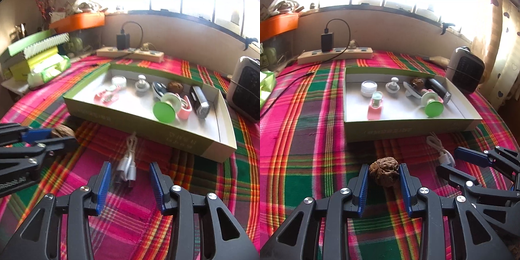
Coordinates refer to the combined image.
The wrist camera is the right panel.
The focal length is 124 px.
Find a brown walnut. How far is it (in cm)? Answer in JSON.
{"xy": [384, 175], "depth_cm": 9.8}
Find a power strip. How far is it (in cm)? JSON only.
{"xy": [335, 53], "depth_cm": 29.5}
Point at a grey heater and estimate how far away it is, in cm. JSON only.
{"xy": [466, 73], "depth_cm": 25.5}
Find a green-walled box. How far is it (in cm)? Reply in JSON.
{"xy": [403, 130], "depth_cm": 14.5}
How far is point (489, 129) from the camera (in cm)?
22.8
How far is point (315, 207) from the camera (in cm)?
6.1
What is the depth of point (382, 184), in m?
0.10
